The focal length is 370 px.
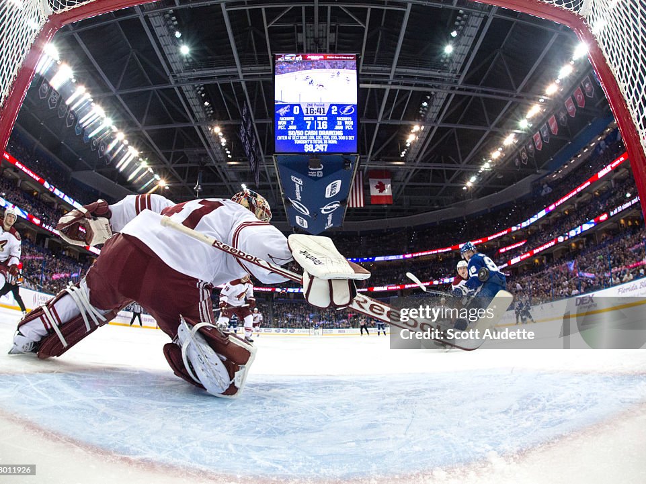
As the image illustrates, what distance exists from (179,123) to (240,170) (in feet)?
12.8

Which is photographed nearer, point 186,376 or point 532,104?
point 186,376

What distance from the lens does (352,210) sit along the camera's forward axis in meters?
24.8

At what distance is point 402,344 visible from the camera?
5849 mm

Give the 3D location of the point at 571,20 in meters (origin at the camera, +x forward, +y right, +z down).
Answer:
(1.65, 1.11, -0.99)

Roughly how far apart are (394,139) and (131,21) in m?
9.64

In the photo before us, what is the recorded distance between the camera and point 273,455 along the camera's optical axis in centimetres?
93

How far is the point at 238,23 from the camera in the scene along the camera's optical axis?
973 cm

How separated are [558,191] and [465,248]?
56.3 feet

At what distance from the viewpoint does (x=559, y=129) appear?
15.7 metres

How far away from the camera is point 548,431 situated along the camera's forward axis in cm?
101

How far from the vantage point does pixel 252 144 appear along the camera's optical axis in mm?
11936

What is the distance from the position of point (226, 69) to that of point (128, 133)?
18.9 feet

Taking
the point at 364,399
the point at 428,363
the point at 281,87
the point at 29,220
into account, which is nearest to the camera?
the point at 364,399

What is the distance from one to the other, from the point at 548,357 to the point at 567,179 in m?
19.7

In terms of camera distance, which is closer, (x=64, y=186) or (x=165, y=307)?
(x=165, y=307)

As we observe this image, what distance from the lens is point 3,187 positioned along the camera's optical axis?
1433cm

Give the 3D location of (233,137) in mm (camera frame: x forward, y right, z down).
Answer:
(14380, -3492, -4095)

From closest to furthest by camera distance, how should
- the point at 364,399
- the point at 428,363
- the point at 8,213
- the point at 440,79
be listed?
1. the point at 364,399
2. the point at 428,363
3. the point at 8,213
4. the point at 440,79

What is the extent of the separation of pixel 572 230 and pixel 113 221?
20.7 meters

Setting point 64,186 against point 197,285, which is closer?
point 197,285

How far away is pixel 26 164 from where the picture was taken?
14973mm

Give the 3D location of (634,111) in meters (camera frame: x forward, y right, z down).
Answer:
(1.49, 1.26, -0.53)
